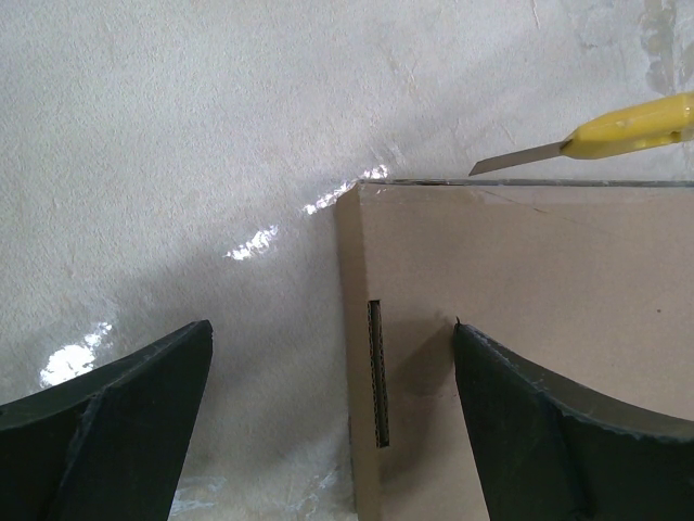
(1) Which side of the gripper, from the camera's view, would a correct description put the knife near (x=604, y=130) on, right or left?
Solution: Right.
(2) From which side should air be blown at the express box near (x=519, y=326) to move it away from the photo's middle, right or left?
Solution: Left.
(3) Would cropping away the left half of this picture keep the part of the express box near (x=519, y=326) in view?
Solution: Yes.
